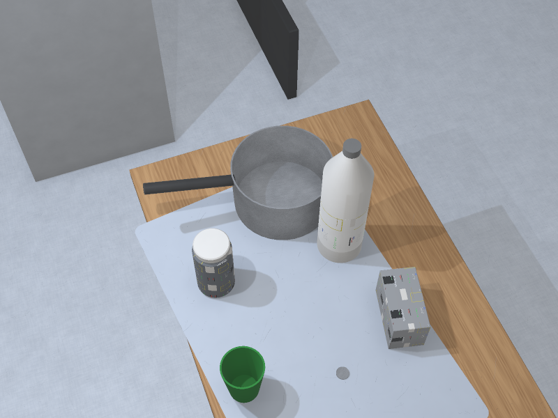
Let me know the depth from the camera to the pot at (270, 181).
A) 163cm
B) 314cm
A
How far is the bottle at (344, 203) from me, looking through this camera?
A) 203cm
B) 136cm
B
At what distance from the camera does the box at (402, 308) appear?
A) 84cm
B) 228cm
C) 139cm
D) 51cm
C
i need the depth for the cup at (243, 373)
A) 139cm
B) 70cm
A
